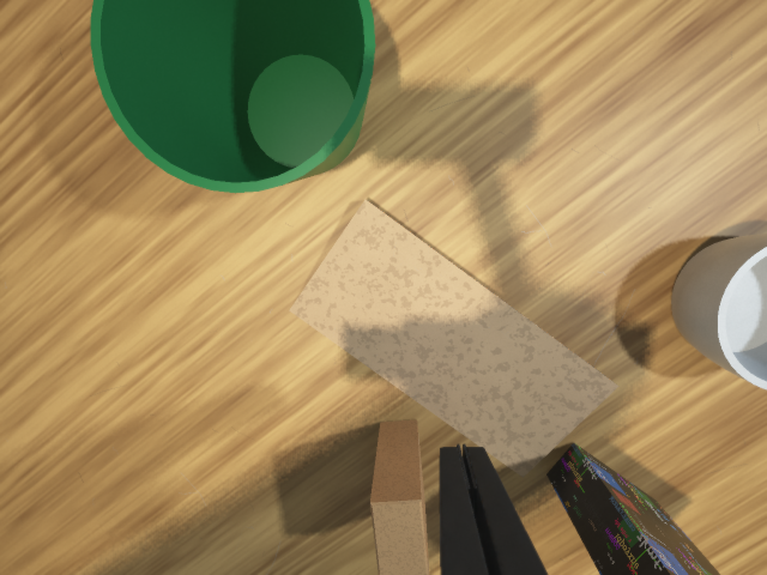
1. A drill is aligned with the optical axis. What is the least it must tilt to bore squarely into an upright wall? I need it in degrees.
80
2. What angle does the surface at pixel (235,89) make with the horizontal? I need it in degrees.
82
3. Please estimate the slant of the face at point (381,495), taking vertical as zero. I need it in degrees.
0
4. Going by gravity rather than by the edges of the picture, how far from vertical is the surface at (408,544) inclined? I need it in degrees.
90
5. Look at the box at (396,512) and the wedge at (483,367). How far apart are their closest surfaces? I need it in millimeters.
8
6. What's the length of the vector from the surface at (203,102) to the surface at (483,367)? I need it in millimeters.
172
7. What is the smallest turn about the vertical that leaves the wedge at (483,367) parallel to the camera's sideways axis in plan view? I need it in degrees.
36
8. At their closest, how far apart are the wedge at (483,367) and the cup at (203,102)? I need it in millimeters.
20
